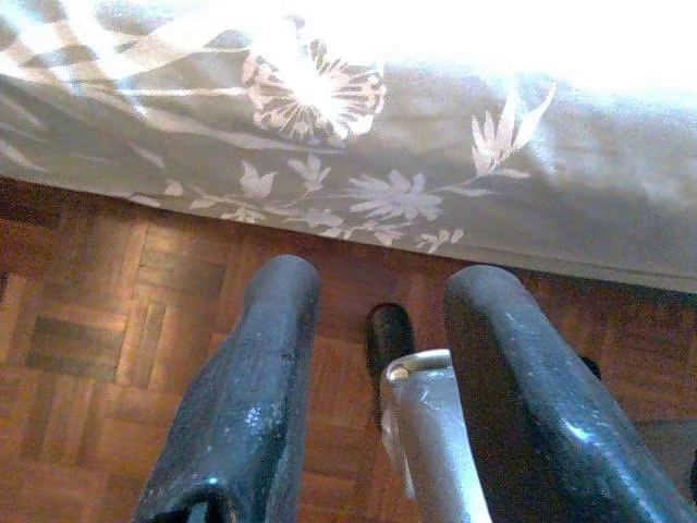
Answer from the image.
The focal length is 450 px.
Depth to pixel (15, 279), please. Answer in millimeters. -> 632 millimeters
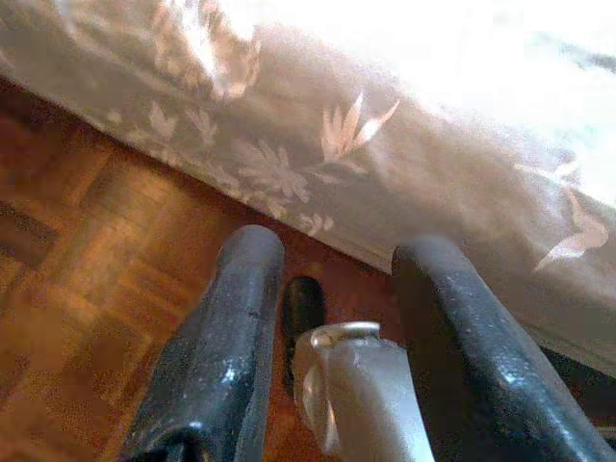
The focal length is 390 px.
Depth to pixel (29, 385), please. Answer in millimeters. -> 644 millimeters
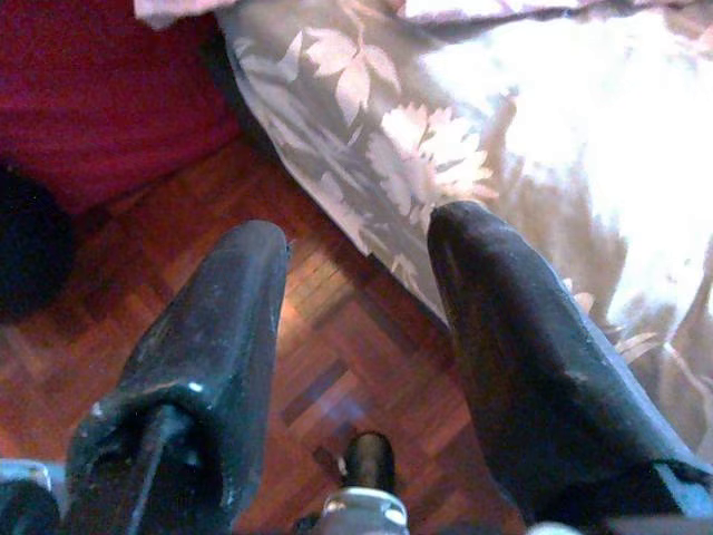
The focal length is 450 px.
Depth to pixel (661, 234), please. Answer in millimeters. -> 275 millimeters
